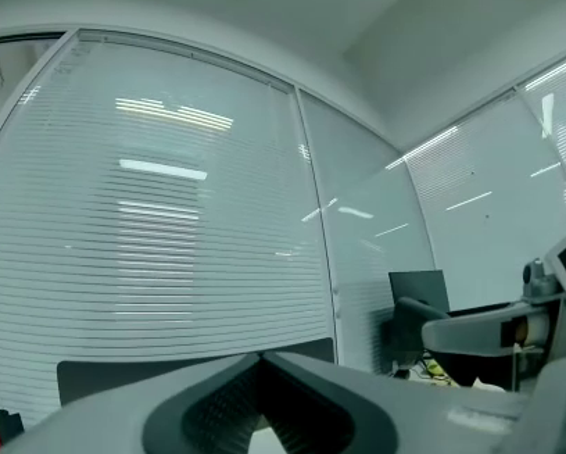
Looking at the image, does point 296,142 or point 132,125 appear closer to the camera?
point 132,125

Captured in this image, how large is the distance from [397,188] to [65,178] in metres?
1.788

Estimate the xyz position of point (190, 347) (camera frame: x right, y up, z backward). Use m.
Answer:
(-0.228, -0.305, -0.440)

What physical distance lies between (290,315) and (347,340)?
297mm

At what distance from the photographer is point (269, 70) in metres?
1.070

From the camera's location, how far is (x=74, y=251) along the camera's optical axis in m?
0.359

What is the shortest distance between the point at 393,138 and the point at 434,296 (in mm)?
1447

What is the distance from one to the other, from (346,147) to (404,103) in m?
1.139

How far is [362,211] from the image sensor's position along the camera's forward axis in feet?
3.556

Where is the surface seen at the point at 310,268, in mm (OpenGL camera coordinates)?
(100, -150, -754)

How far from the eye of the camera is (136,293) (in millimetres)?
417

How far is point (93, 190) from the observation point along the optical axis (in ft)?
1.420

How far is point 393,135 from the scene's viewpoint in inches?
71.82

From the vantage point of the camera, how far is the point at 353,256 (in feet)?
3.019

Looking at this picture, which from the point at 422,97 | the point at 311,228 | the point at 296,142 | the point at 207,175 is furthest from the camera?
the point at 422,97

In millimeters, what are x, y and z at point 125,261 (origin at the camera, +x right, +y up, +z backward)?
(-391, -79, -428)

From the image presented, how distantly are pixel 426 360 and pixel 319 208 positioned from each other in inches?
34.48

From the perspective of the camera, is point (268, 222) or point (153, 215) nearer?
point (153, 215)

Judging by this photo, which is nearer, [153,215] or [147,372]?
[147,372]

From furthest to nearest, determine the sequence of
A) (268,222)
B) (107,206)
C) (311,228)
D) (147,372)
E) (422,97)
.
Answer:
(422,97)
(311,228)
(268,222)
(107,206)
(147,372)

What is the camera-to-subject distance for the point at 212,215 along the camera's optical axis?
24.05 inches

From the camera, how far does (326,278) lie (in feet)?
2.577

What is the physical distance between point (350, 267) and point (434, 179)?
128.9 centimetres
